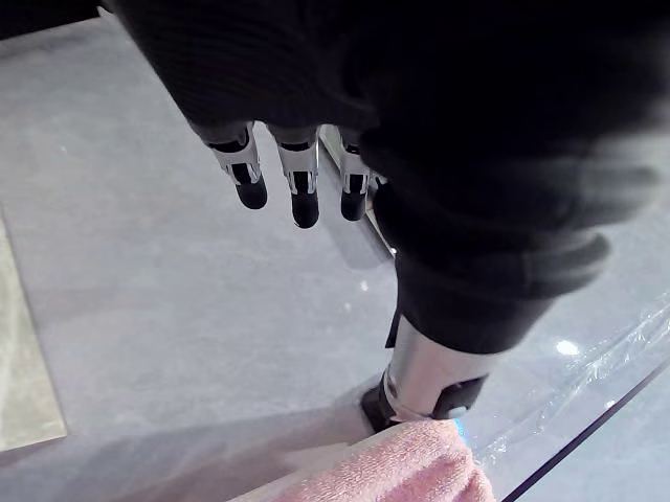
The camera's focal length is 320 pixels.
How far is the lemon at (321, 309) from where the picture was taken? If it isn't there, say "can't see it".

can't see it

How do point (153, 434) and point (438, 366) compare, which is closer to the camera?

Point (438, 366).

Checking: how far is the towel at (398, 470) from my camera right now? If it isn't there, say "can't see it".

About 0.210 m.

